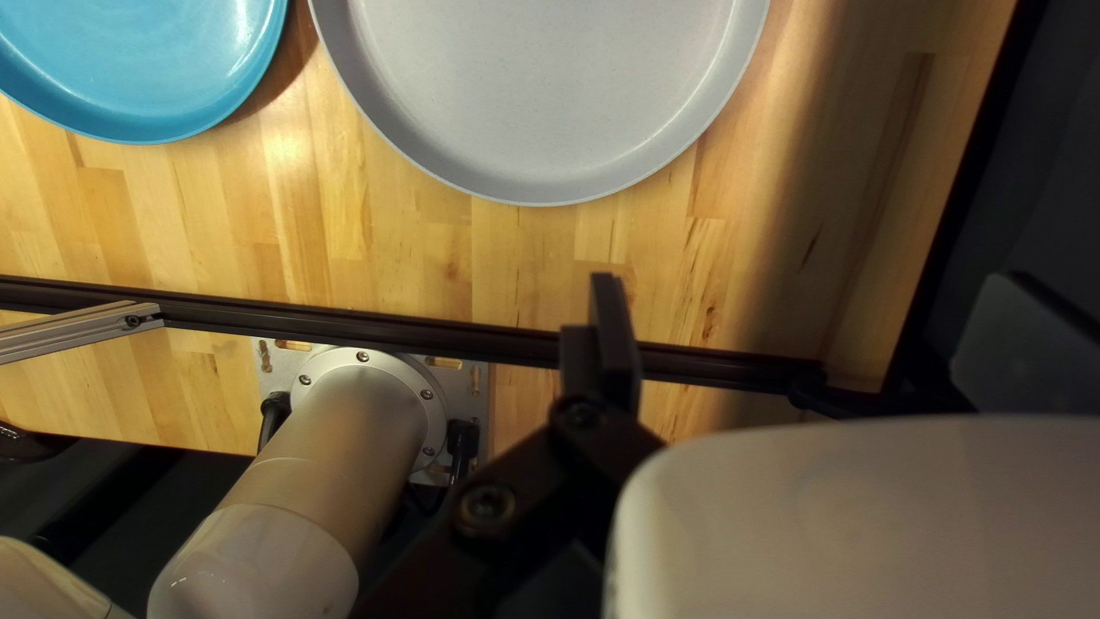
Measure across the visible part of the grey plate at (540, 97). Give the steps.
True span ≈ 21.4 cm
Edges: (356, 102), (725, 102)
Span in pixels = 725 - 356 = 369 px
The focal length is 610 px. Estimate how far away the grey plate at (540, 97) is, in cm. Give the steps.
Depth = focal length × true span / span in pixels = 610 × 21.4 / 369 = 35.4 cm
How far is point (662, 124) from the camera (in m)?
0.365
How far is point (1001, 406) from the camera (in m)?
0.133
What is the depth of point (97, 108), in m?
0.397
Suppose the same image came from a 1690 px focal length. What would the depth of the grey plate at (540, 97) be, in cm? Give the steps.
Depth = focal length × true span / span in pixels = 1690 × 21.4 / 369 = 98.0 cm
